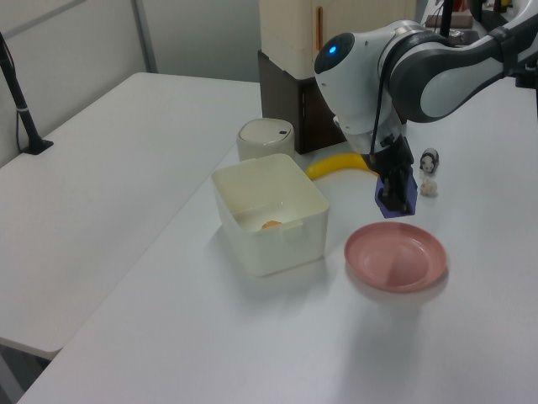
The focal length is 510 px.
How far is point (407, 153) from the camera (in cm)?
84.7
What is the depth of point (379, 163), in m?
0.836
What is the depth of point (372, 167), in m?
0.851
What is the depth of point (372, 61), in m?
0.731
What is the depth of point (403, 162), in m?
0.842
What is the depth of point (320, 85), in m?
0.744
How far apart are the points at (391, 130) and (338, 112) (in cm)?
9.2
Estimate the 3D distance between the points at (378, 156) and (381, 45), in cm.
17.8
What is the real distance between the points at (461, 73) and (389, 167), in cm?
22.1
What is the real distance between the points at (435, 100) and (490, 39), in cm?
10.6
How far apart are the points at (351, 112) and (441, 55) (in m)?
0.153
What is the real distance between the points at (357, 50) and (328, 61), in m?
0.043
